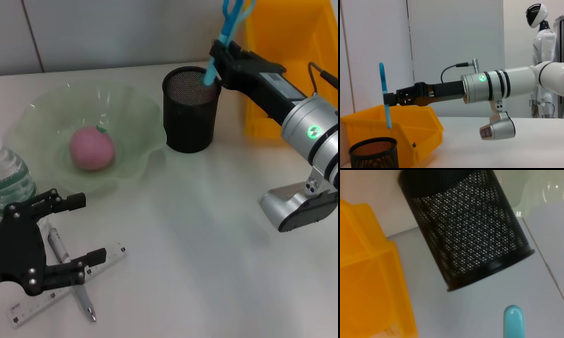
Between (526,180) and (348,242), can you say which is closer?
(348,242)

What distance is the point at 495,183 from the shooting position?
7.74 inches

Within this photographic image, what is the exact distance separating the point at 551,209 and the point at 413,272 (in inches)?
12.96

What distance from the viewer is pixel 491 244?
17.7cm

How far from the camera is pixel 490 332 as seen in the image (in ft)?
1.306

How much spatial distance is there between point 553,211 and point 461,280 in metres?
0.408

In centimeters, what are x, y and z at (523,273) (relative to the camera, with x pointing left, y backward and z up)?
(-13.6, -45.2, -3.7)

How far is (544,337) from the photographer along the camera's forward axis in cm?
43.8

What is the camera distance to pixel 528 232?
48.1 cm

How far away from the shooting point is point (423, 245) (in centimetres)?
38.9

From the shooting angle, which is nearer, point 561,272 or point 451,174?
point 451,174

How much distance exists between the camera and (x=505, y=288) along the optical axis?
430 mm

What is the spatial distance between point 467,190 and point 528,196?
7.04 inches

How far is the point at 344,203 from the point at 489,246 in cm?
10.0

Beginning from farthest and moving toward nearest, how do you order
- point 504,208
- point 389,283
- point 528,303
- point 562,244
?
point 562,244 → point 528,303 → point 504,208 → point 389,283

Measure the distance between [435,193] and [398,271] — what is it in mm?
69

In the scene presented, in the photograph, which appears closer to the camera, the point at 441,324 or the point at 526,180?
the point at 526,180

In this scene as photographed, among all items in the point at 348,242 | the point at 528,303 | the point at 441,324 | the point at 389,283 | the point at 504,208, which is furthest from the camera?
the point at 528,303

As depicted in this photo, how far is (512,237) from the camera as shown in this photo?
0.600 ft

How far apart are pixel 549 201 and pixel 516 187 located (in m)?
0.155

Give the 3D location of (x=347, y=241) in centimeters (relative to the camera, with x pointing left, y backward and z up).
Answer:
(6.0, -14.0, 0.7)

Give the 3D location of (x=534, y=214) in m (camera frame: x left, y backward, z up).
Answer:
(-0.170, -0.496, 0.080)

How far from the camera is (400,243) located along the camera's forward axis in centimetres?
37.6
